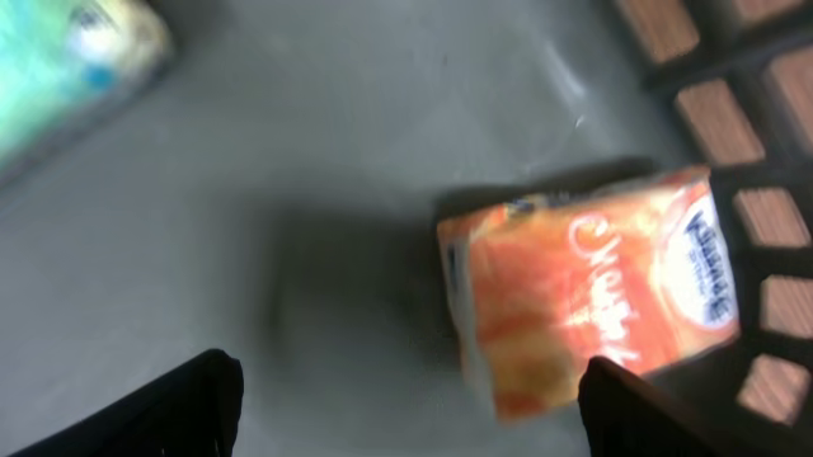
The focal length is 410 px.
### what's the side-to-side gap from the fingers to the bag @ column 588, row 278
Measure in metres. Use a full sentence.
I need to move sideways to line up with the bag @ column 588, row 278, and the move is 0.046 m right.

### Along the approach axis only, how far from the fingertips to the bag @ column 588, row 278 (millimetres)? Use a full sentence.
The forward distance from the fingertips along the tool axis to the bag @ column 588, row 278 is 16 mm.

